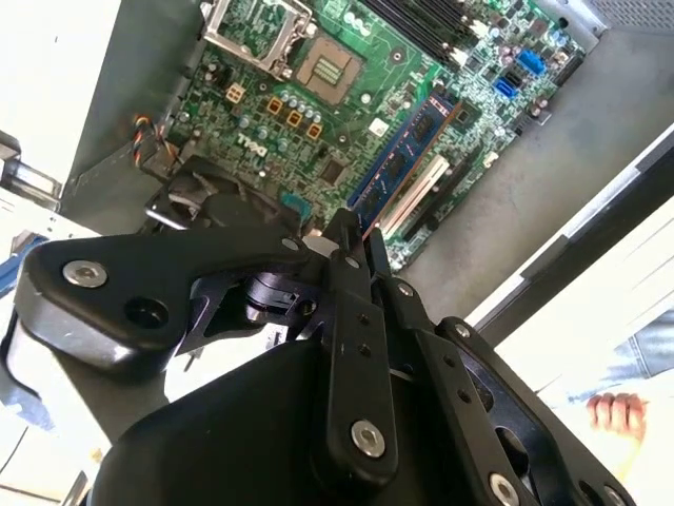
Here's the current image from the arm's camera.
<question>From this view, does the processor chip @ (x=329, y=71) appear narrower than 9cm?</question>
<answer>yep</answer>
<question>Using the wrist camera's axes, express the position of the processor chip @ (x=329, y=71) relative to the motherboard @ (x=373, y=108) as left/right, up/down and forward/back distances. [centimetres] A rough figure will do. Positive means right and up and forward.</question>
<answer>-4, 2, -2</answer>
